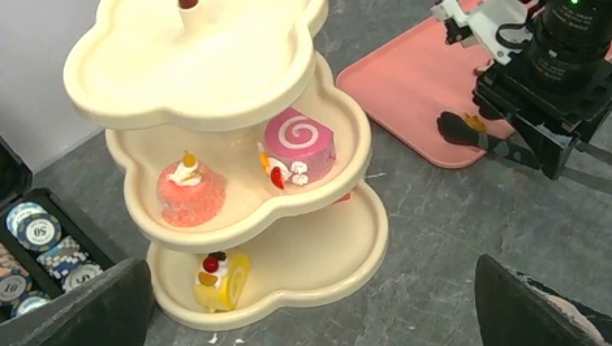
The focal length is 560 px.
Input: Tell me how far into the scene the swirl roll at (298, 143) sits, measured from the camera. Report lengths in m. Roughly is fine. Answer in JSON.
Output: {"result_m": 0.45}
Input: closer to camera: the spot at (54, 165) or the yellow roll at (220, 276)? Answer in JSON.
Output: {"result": "yellow roll at (220, 276)"}
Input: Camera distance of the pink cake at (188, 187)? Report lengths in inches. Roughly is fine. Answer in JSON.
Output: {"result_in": 18}
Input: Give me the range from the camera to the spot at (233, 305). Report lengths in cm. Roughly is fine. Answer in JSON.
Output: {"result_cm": 52}
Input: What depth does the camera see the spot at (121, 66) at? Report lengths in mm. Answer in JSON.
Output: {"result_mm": 413}
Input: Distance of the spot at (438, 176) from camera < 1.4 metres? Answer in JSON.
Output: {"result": true}
